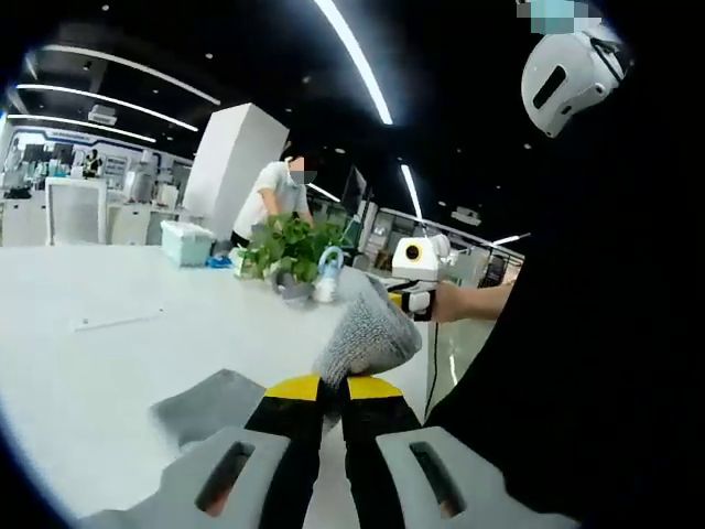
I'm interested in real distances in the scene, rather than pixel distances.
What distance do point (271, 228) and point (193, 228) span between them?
0.33 meters

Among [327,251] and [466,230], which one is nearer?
[327,251]

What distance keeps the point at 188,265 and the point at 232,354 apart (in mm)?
558

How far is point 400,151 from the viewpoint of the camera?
3476mm

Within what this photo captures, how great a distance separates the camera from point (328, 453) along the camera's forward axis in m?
0.23

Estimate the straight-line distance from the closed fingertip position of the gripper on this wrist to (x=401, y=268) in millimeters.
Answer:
247

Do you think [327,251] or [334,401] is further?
[327,251]

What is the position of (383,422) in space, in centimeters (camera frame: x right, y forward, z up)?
(1.4, 6.4, -5.1)

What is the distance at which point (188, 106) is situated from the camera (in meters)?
2.81

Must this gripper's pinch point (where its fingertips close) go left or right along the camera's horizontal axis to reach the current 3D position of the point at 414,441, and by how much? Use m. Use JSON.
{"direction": "right", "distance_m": 0.023}

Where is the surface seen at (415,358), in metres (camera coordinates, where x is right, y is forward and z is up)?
(0.207, 0.597, -0.252)

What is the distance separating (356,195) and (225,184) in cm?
201.2

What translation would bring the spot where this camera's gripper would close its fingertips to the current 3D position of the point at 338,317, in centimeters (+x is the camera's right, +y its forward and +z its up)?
(-0.7, 63.0, -11.2)

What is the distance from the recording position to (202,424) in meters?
0.20

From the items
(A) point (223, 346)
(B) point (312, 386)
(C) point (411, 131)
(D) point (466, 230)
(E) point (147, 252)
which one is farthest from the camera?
(D) point (466, 230)

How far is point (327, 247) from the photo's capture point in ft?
2.78

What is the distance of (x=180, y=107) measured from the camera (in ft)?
9.18

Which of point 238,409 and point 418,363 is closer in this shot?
point 238,409

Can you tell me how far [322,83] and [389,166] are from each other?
2.32m

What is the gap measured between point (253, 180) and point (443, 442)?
12.317ft

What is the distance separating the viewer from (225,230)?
121.35 inches

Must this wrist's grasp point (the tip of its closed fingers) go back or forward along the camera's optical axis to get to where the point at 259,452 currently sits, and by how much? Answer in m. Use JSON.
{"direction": "back", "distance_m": 0.079}

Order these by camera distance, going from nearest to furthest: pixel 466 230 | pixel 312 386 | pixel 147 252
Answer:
pixel 312 386
pixel 147 252
pixel 466 230

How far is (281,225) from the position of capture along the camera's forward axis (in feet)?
2.91

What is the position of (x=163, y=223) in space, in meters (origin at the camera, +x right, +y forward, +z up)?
(-0.735, 0.746, 0.186)

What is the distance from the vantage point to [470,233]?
5281 millimetres

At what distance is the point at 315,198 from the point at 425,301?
518.7 cm
